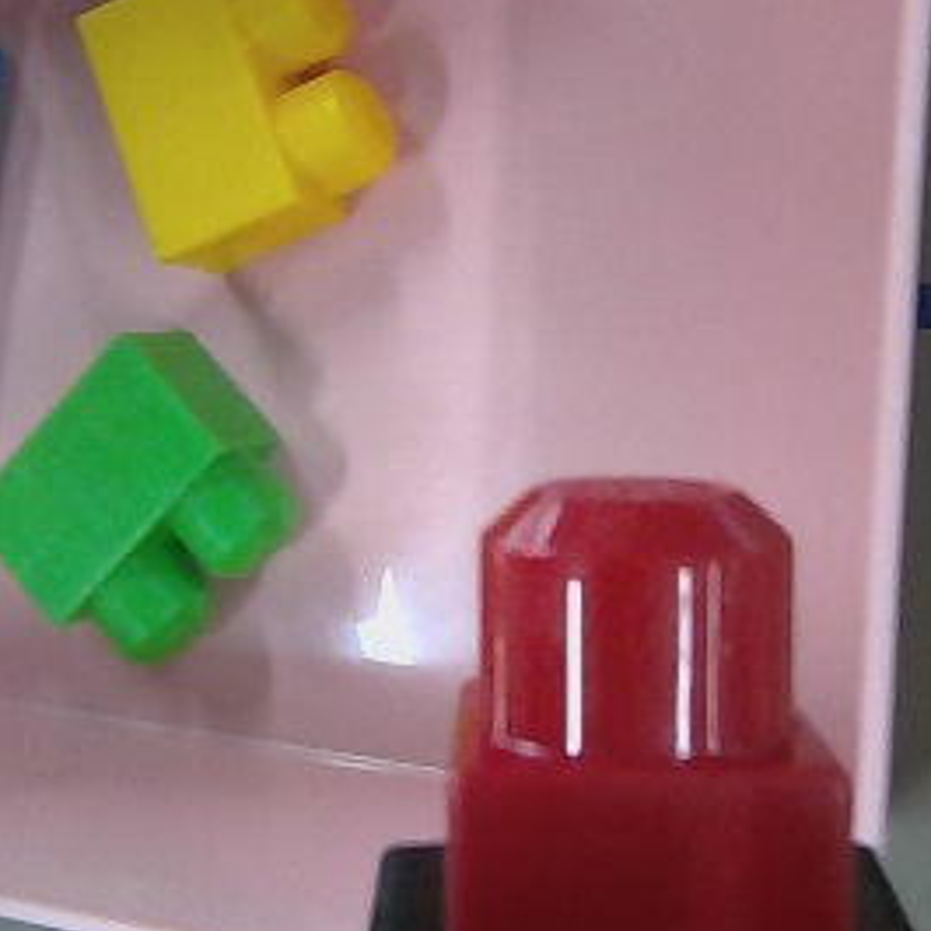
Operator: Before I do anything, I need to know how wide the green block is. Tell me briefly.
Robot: Best guess: 0.069m.
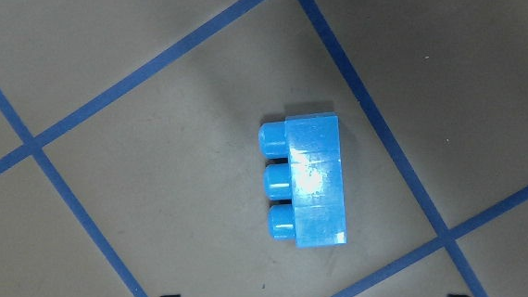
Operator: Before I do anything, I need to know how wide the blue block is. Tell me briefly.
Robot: Best guess: 0.053m.
